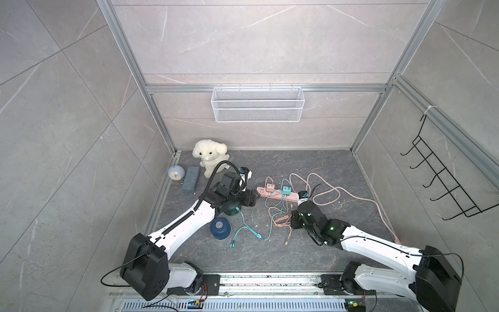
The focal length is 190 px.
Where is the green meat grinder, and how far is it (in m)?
(230, 209), 0.846 m
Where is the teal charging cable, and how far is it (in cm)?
(258, 236), 86.8 cm
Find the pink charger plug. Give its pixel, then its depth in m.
(270, 187), 0.968 m
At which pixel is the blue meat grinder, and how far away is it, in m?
(220, 228), 0.787 m
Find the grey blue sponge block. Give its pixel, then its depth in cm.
(191, 176), 106.4 cm
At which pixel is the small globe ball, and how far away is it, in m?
(177, 172), 1.028 m
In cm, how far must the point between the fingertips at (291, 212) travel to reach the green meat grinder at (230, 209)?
27.4
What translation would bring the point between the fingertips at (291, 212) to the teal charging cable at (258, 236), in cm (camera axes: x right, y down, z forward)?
-14.5, 11.7, 2.4
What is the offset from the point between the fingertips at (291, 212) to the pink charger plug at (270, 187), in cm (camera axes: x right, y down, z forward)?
-8.4, -9.3, 12.4
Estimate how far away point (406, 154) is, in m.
0.831
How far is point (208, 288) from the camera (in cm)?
74.3
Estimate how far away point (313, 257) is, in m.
0.825
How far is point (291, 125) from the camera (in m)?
1.130
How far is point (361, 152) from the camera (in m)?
1.231
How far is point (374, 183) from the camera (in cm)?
110.9
